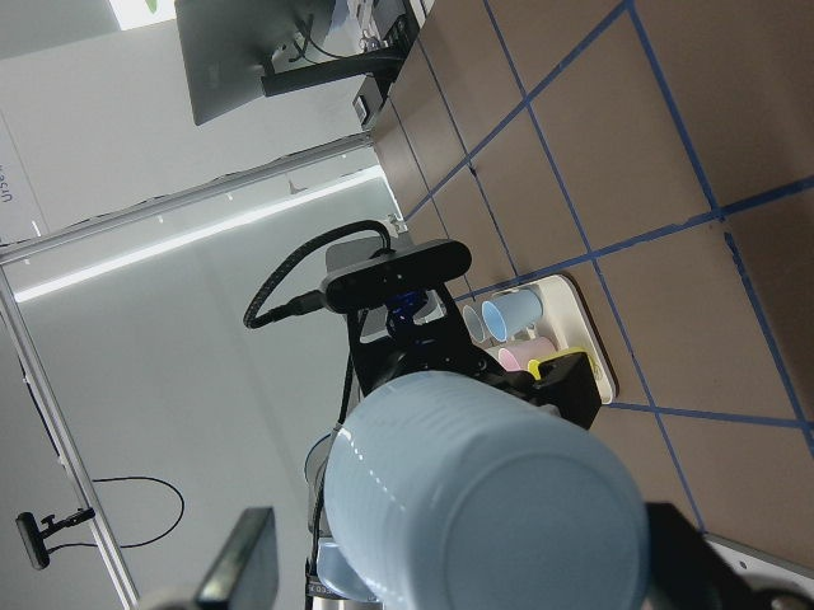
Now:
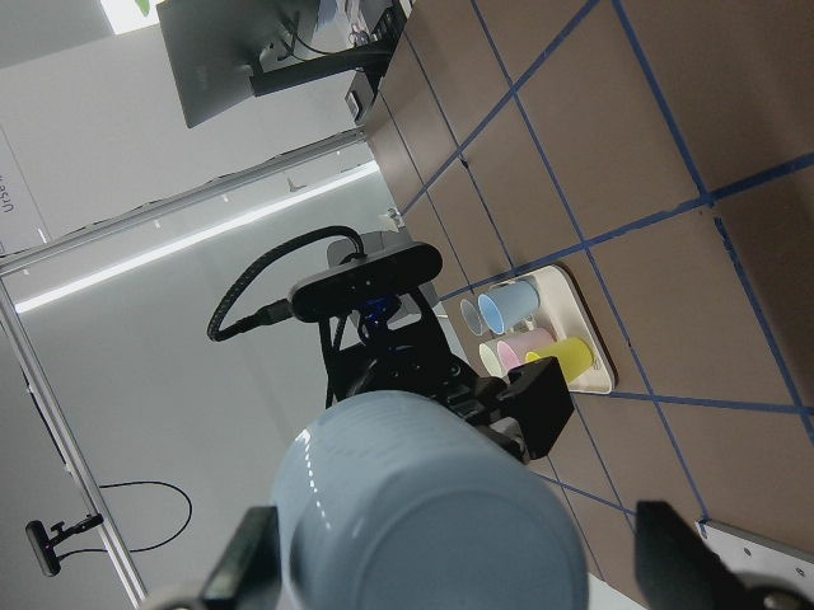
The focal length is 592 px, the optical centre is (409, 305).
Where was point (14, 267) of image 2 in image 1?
[15, 256]
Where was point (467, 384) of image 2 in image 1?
[499, 374]
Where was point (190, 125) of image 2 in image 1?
[198, 122]
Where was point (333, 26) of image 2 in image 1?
[343, 30]
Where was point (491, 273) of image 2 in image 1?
[494, 281]
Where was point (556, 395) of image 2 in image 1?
moved
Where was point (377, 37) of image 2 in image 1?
[387, 43]
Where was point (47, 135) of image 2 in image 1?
[50, 127]
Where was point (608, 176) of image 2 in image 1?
[619, 188]
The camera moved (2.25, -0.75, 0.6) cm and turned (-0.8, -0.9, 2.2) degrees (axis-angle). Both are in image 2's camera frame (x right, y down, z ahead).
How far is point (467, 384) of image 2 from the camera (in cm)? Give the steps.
Match in image 1: (499, 374)
Lens distortion: small
Without the rotation = (499, 374) rotated by (0.8, 0.9, -2.2) degrees = (511, 362)
Disparity in x = 511 - 467 = 44 px
Pixels from centre = 511 - 409 = 102 px
Depth = (focal length * move right - pixels from centre * move ahead) / disparity = (592 * 2.25 - 102 * 0.6) / 44 = (1332 - 61.2) / 44 = 1270.8 / 44 = 28.9 cm
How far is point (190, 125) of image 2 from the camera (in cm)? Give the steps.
Match in image 1: (198, 122)
Lens distortion: small
Without the rotation = (198, 122) rotated by (0.8, 0.9, -2.2) degrees = (201, 122)
Disparity in x = 201 - 190 = 11 px
Pixels from centre = 201 - 409 = -208 px
Depth = (focal length * move right - pixels from centre * move ahead) / disparity = (592 * 2.25 - (-208) * 0.6) / 11 = (1332 - (-124.8)) / 11 = 1456.8 / 11 = 132.4 cm
